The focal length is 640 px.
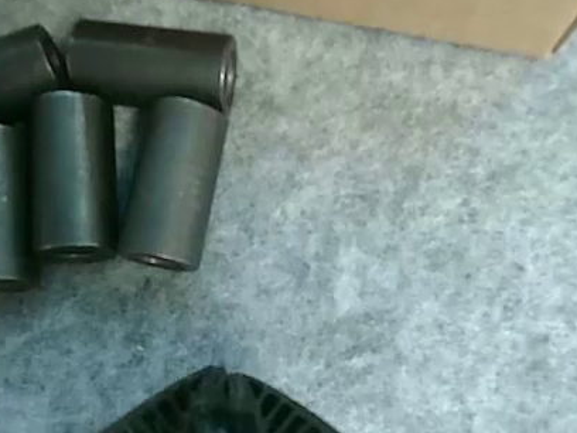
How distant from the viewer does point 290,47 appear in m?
0.154

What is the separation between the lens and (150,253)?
12.9cm

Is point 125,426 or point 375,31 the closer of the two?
point 125,426

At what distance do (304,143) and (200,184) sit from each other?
0.095 feet

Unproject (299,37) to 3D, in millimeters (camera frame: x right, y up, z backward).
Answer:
(2, 42, -155)

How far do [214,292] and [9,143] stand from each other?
0.054 metres

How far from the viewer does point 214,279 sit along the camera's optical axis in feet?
0.467

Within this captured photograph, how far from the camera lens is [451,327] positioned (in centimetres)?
13.9

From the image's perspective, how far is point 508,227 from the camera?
143 millimetres

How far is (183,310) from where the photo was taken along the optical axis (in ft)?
0.462

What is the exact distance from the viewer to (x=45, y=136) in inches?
5.30

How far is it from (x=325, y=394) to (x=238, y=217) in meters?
0.044

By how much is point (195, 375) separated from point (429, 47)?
3.64 inches

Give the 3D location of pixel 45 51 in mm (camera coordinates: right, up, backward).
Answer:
(-52, 35, -140)

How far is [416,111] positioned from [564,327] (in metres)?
0.058

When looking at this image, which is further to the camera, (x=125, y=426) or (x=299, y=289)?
(x=299, y=289)

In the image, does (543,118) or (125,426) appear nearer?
(125,426)

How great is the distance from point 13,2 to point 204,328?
9.3 cm

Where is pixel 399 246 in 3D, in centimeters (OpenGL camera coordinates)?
(2.5, -0.7, -14.3)

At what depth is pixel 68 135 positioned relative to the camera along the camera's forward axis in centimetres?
13.5

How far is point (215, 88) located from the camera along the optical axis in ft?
0.450
